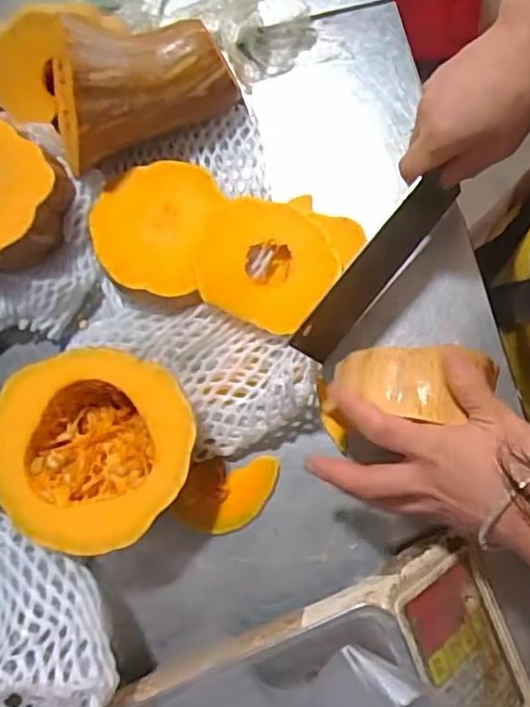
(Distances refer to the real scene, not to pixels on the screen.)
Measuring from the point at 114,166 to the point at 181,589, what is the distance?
0.35m

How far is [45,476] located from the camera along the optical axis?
0.45 m

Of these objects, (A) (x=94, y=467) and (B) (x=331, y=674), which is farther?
(A) (x=94, y=467)

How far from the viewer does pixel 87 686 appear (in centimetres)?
37.1

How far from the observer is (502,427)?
0.32 metres

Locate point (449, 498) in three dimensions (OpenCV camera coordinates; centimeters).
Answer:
(10.9, 8.3, 33.6)

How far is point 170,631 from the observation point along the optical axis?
487mm

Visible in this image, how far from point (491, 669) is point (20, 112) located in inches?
22.07

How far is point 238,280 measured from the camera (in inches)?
18.05

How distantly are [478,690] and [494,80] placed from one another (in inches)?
15.30

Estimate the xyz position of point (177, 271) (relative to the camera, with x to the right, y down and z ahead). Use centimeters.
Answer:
(-6.2, -6.6, 46.0)

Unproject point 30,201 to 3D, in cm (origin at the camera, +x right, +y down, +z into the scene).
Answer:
(-16.7, -11.6, 45.8)

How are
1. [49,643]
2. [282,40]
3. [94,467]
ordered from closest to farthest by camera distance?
[49,643]
[94,467]
[282,40]

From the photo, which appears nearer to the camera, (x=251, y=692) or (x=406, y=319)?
(x=251, y=692)

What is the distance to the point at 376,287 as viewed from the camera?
476 millimetres

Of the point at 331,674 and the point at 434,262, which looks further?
the point at 434,262

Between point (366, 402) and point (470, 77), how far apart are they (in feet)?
0.71

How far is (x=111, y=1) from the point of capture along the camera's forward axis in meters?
0.57

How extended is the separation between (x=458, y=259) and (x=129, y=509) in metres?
0.31

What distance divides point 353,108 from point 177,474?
34.3 centimetres

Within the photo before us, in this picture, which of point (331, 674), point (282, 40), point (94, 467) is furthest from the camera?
point (282, 40)

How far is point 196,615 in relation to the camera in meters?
0.48

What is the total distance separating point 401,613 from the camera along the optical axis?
36.9 centimetres
